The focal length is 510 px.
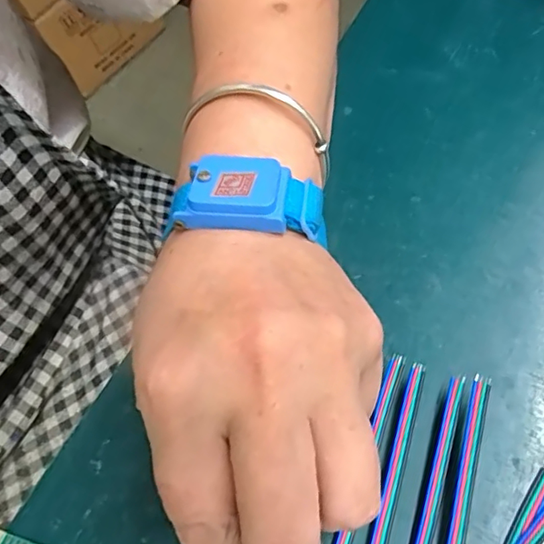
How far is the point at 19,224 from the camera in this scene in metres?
0.206

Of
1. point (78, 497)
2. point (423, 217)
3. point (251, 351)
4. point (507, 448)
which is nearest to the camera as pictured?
point (251, 351)

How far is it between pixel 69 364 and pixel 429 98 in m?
0.231

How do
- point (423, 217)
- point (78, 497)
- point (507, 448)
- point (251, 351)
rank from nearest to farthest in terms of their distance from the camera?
1. point (251, 351)
2. point (507, 448)
3. point (78, 497)
4. point (423, 217)

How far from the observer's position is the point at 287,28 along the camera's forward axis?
0.224 meters

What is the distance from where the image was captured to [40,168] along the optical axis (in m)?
0.201

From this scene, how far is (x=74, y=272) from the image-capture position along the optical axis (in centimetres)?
25.7

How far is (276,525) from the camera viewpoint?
0.419 ft

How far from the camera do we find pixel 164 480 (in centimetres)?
14.2

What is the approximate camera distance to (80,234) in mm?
249

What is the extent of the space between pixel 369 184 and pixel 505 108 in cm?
8.8

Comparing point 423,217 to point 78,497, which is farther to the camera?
point 423,217

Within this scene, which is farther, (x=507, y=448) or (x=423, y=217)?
(x=423, y=217)

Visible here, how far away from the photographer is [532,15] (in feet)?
0.944

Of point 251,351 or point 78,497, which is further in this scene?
point 78,497

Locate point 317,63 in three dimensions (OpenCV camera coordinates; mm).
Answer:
(22, -96, 226)

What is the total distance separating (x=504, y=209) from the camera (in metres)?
0.228

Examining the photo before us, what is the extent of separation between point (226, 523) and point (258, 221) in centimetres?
9.1

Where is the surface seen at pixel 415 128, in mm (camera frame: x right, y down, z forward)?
(77, -77, 257)

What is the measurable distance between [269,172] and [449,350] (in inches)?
4.00

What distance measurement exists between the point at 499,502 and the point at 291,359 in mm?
103

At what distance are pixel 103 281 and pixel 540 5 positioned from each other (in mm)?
315

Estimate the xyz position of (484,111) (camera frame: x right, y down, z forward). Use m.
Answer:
(0.115, -0.087, 0.255)
